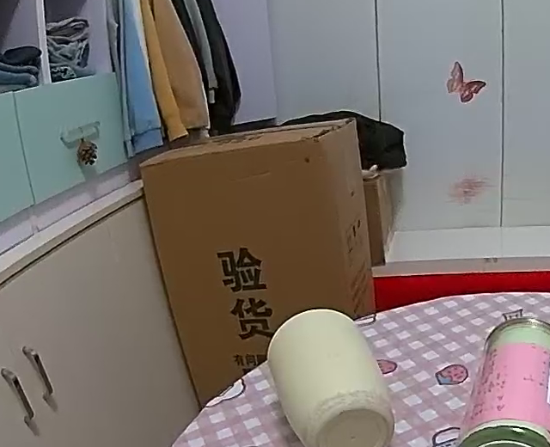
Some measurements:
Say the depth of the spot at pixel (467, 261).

1.43 metres.

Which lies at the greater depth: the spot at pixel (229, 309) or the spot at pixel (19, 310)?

The spot at pixel (229, 309).

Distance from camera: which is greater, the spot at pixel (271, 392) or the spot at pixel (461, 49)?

The spot at pixel (461, 49).

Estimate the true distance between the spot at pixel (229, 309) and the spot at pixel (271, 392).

0.79 metres.

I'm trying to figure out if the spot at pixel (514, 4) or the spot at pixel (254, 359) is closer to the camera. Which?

The spot at pixel (254, 359).

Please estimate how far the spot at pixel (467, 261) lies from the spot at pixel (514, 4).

0.85 metres.

